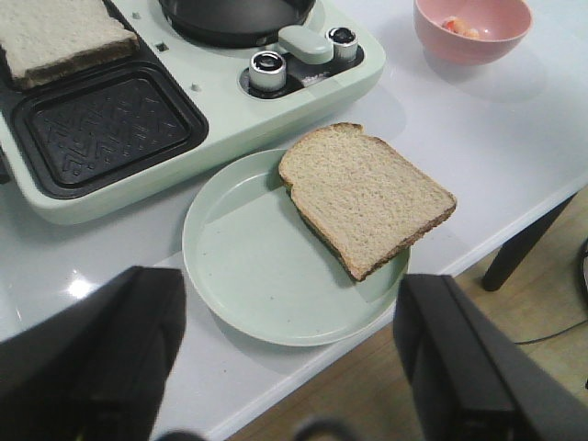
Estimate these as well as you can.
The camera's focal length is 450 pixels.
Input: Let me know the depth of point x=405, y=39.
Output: I'd say 57 cm.
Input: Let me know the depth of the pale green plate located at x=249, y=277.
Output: I'd say 36 cm.
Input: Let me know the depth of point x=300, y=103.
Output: I'd say 41 cm.
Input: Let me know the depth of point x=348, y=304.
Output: I'd say 36 cm.
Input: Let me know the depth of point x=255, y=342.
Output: I'd say 33 cm.
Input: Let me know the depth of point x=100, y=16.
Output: I'd say 43 cm.
